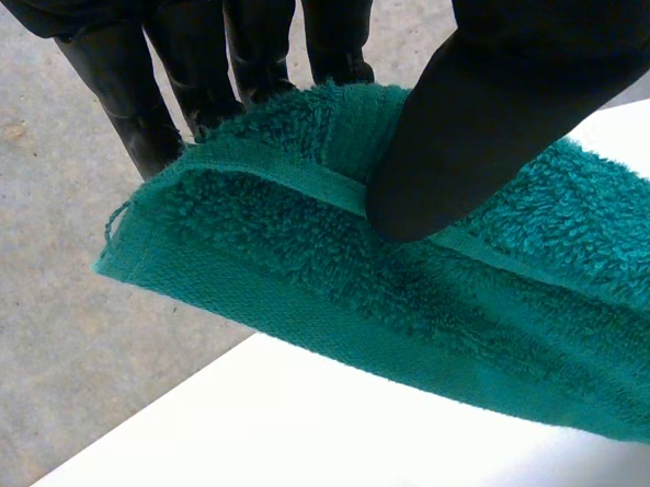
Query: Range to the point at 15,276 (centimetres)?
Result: approximately 55.3 centimetres
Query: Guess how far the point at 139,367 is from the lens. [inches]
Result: approximately 24.2 inches
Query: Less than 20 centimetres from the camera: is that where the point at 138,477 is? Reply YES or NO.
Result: NO
